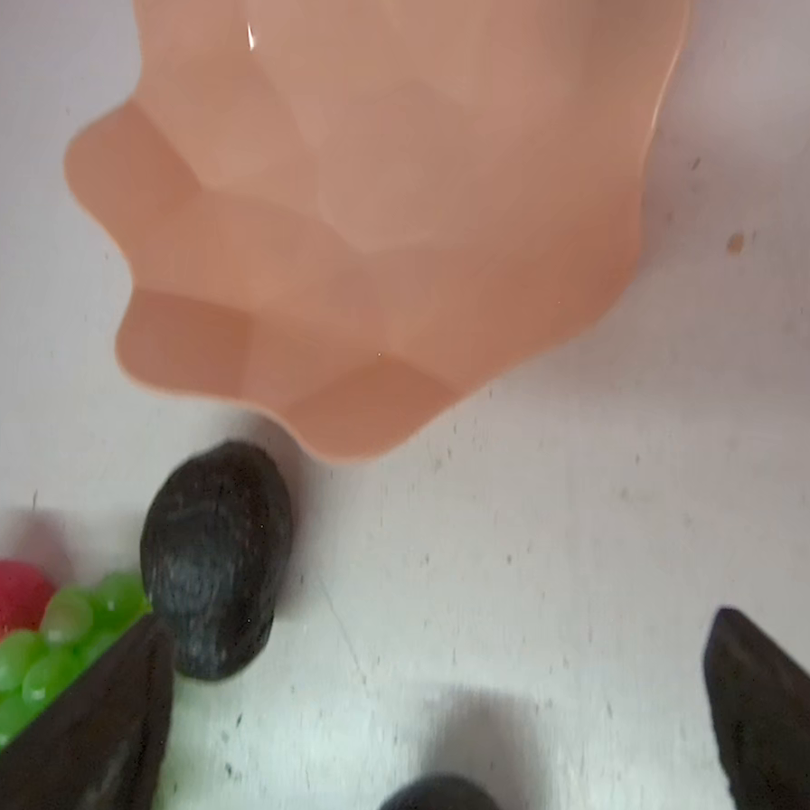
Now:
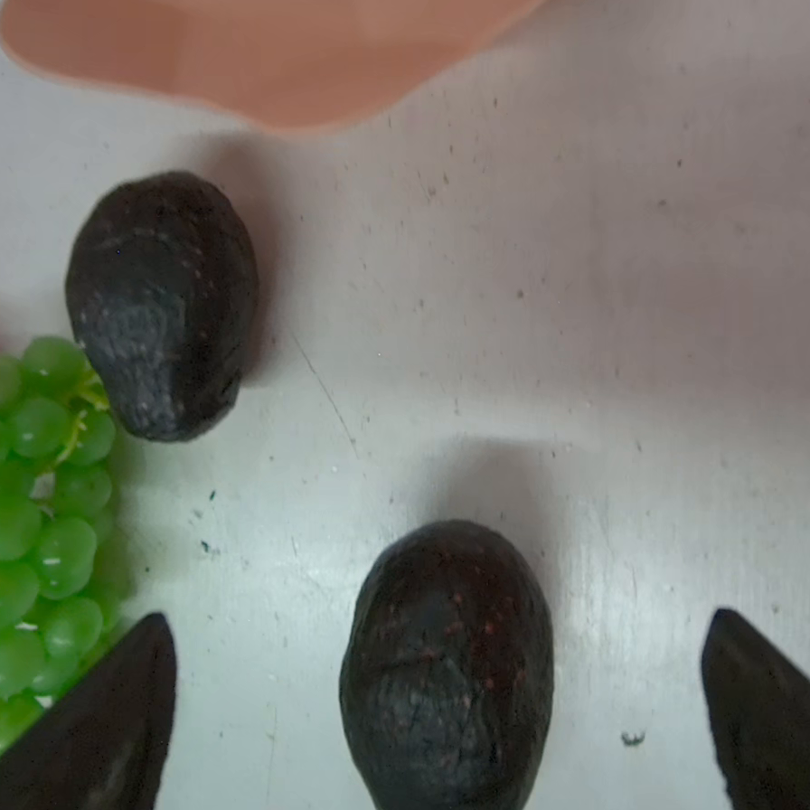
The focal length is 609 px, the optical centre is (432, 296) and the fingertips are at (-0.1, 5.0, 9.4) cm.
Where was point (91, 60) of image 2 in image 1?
[181, 372]
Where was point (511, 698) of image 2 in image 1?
out of view
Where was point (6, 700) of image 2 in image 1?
out of view
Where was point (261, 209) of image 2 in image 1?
[299, 470]
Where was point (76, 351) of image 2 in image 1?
[138, 585]
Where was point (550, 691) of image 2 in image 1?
out of view
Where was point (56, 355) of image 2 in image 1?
[121, 590]
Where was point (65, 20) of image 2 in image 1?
[164, 333]
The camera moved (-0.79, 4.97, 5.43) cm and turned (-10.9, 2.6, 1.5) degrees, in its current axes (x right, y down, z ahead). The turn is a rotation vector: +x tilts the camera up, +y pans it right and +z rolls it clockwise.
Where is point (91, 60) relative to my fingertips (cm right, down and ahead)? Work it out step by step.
Same point in image 1: (181, 372)
Lens distortion: small, but non-square pixels can throw off triangulation
Estimated depth ~ 17.7 cm
Right of the camera ~ -9.9 cm
Down from the camera ~ -6.5 cm
Offset = (right, down, depth) - fingertips = (-9.9, -6.5, 17.7) - (-0.1, 5.0, 9.4) = (-9.8, -11.5, 8.3) cm
Between the fingers? no
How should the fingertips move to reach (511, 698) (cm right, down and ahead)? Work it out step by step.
Same point in image 1: out of view, so can't triangulate
Estimated depth ~ 14.8 cm
Right of the camera ~ 1.9 cm
Down from the camera ~ 9.2 cm
Offset = (right, down, depth) - fingertips = (1.9, 9.2, 14.8) - (-0.1, 5.0, 9.4) = (2.0, 4.2, 5.4) cm
Between the fingers? no
